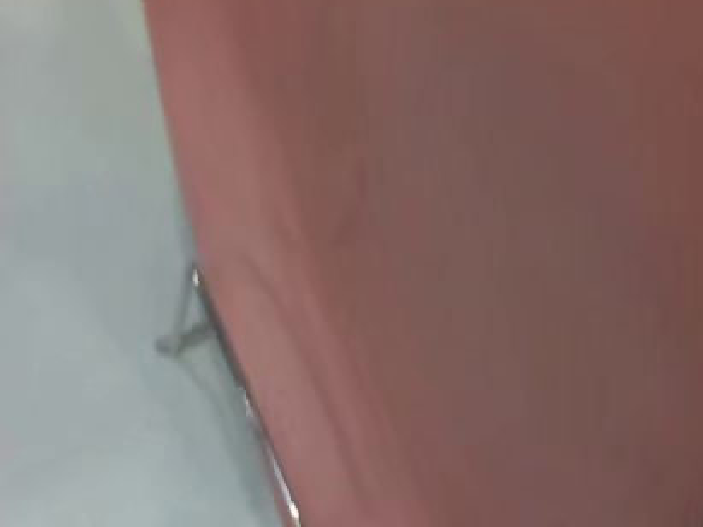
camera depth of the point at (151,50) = 13.4 inches
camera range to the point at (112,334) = 12.1 inches
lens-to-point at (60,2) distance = 13.5 inches
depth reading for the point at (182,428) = 11.8 inches
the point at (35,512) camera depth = 11.3 inches
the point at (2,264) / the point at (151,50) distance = 3.3 inches
